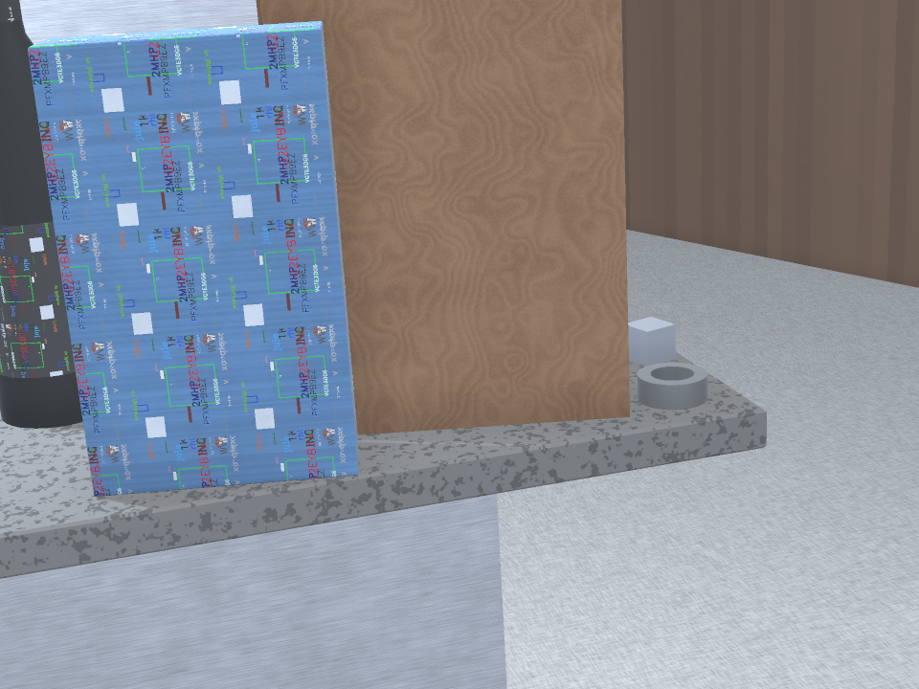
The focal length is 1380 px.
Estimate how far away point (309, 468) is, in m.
0.907
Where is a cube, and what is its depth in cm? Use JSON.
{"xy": [651, 341], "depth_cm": 108.4}
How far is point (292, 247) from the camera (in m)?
0.862
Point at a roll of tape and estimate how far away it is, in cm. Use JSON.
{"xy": [672, 386], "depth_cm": 98.9}
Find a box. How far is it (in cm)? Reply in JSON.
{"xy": [200, 254], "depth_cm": 85.9}
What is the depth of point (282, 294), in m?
0.871
